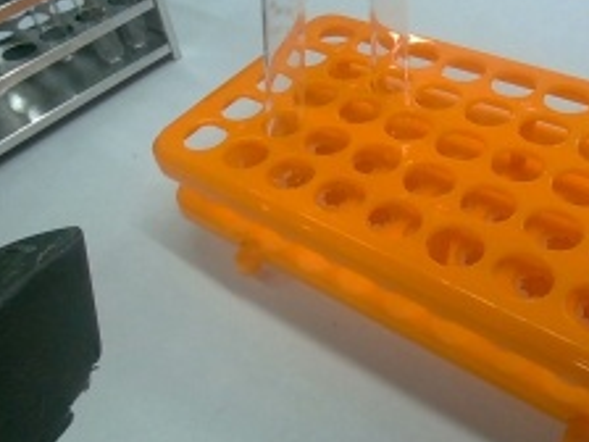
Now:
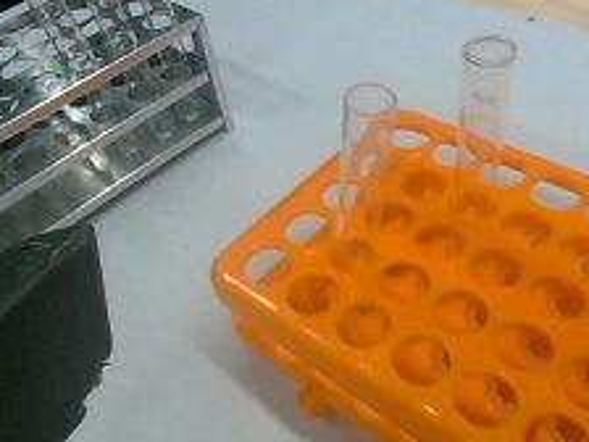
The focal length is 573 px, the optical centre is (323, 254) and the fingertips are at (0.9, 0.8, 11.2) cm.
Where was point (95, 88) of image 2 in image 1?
[43, 2]
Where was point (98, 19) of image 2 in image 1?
out of view
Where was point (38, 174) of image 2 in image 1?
out of view
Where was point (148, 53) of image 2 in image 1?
out of view
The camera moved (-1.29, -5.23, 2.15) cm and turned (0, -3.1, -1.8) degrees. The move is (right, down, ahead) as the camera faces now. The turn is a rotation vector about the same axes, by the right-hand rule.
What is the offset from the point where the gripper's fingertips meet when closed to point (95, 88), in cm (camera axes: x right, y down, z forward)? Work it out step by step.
In image 1: (43, 2)
Lens distortion: small
With the camera's turn undone = (43, 2) rotated by (0, 3.1, 1.8) degrees = (88, 0)
Disparity in y = 0 − 88 = -88 px
Pixels from centre = 0 − 254 = -254 px
Depth = (focal length × move down − pixels from centre × move ahead) ÷ disparity = (573 × (-5.23) − (-254) × 2.15) ÷ (-88) = (-2996.79 − (-546.1)) ÷ (-88) = -2450.69 ÷ (-88) = 27.8 cm
Right of the camera = (x − centre x) × depth ÷ focal length = (95 − 323) × 27.8 ÷ 573 = -11.1 cm
Down from the camera = (y − centre y) × depth ÷ focal length = (88 − 254) × 27.8 ÷ 573 = -8.1 cm
From the fingertips = (right, down, depth) − fingertips = (-11.1, -8.1, 27.8) − (0.9, 0.8, 11.2) = (-12.0, -8.9, 16.6) cm
Between the fingers? no
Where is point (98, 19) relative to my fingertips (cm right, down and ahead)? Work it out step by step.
In image 1: out of view, so can't triangulate
Depth by eye ≈ 28.2 cm
Right of the camera = (x − centre x) × depth ÷ focal length = (98 − 323) × 28.2 ÷ 573 = -11.1 cm
Down from the camera = (y − centre y) × depth ÷ focal length = (19 − 254) × 28.2 ÷ 573 = -11.6 cm
From the fingertips = (right, down, depth) − fingertips = (-11.1, -11.6, 28.2) − (0.9, 0.8, 11.2) = (-12.0, -12.4, 17.0) cm
Between the fingers? no
